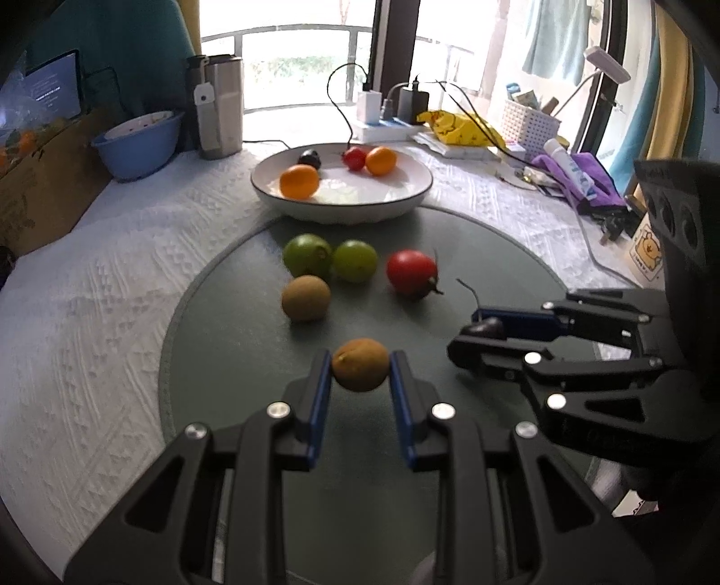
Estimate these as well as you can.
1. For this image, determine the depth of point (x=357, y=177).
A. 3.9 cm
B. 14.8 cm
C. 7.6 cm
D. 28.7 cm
D
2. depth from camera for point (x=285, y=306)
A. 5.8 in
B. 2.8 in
A
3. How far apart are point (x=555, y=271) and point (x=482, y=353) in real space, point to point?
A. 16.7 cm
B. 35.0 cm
A
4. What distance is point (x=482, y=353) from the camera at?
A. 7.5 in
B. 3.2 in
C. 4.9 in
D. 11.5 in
C
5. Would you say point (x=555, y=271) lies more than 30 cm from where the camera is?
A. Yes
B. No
B
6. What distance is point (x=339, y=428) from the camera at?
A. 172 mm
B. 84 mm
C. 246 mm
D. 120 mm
D
